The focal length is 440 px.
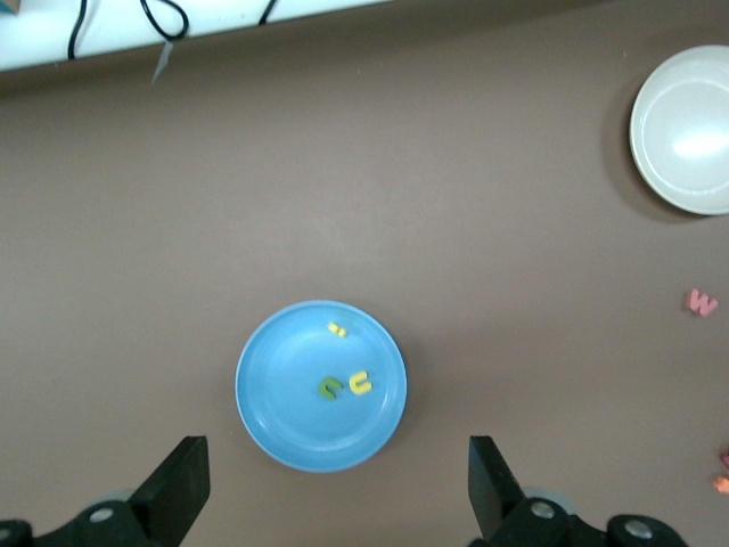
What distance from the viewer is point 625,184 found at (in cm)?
54.0

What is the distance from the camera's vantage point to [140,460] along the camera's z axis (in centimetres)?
53.2

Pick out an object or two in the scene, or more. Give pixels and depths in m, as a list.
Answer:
- bench (366,171): 0.534 m

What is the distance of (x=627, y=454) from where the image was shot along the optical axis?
54.4 cm

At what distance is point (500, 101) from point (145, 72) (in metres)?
0.43

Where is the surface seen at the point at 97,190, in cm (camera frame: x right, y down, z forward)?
(-32.6, -10.6, 52.8)

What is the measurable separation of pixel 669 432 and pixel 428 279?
0.36m

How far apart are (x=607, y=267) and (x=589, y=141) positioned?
0.510 feet

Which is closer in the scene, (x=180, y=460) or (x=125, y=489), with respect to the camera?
(x=180, y=460)

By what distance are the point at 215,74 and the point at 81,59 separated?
0.532 ft

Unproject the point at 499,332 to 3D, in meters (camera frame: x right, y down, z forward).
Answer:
(0.161, 0.066, 0.539)

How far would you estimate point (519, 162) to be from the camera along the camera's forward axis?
537mm

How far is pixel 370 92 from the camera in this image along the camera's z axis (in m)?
0.53

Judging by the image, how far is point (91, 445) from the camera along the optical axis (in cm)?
53.1

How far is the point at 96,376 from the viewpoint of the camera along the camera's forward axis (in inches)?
20.87

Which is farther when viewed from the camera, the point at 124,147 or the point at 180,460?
the point at 124,147

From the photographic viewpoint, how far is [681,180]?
21.04 inches
